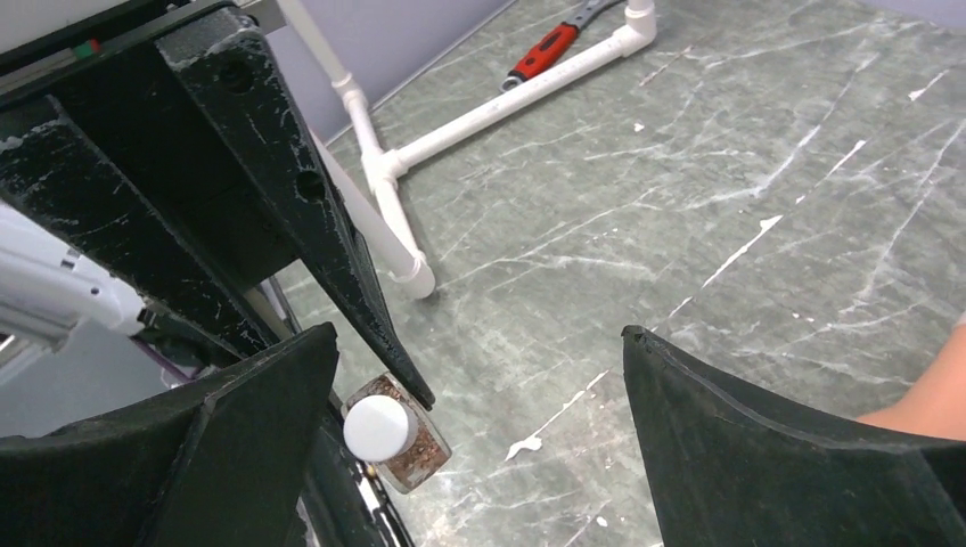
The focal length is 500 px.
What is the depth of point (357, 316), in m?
0.15
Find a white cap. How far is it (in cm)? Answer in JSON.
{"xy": [381, 427], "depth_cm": 11.9}
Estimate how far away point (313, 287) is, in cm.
58.6
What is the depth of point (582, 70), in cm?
59.9
